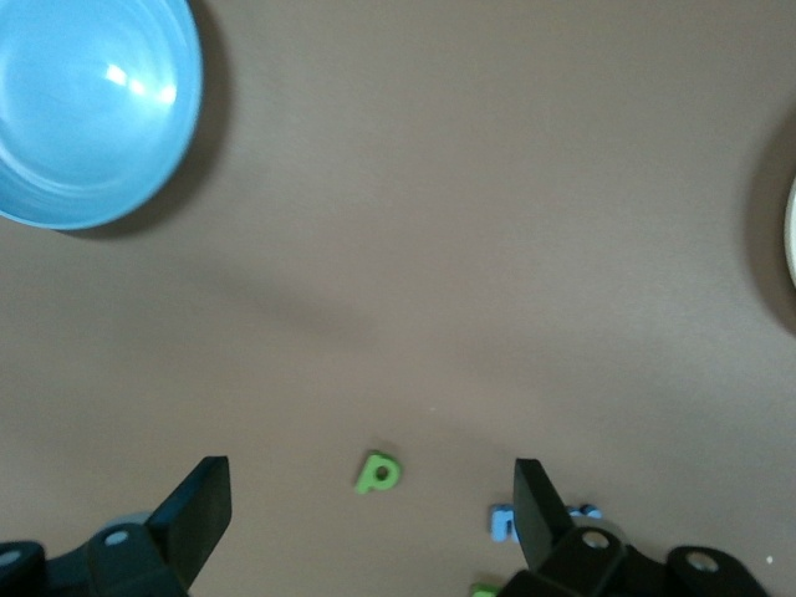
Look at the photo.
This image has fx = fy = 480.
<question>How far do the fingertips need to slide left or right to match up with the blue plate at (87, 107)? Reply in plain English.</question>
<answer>Laterally, the blue plate at (87, 107) lies away from the gripper tips by 7.9in left.</answer>
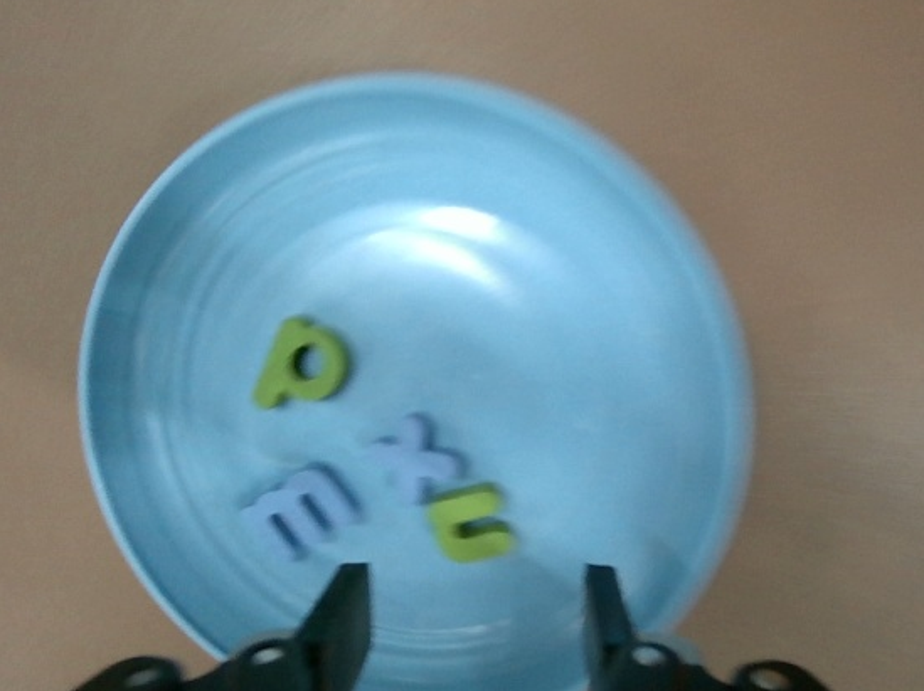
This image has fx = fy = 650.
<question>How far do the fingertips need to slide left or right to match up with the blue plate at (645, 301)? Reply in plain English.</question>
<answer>Laterally, the blue plate at (645, 301) lies away from the gripper tips by 1.9in right.</answer>
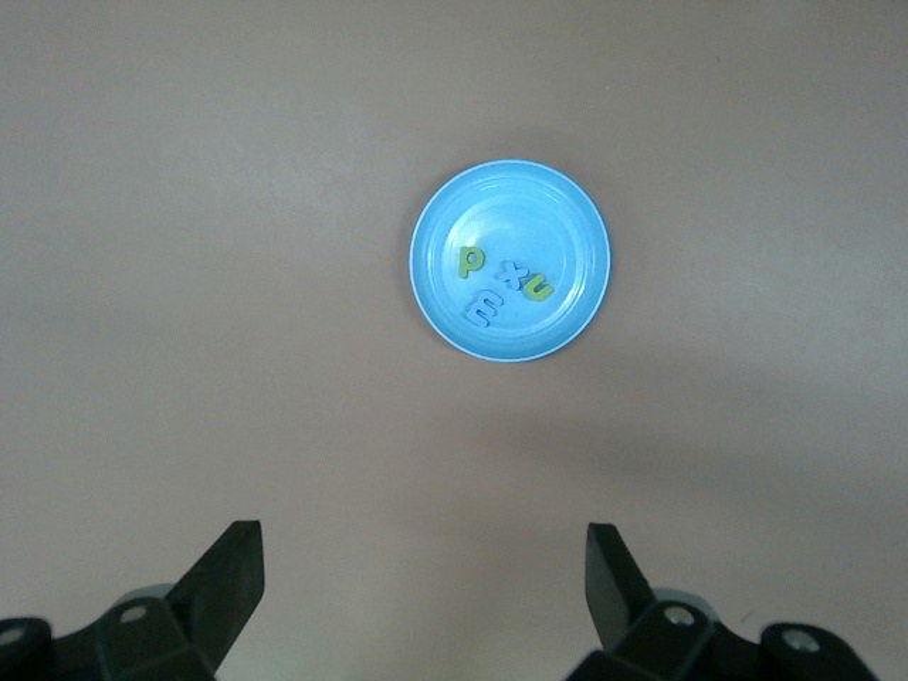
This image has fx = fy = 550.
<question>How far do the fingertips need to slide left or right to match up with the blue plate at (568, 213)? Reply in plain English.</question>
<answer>Laterally, the blue plate at (568, 213) lies away from the gripper tips by 4.7in right.</answer>
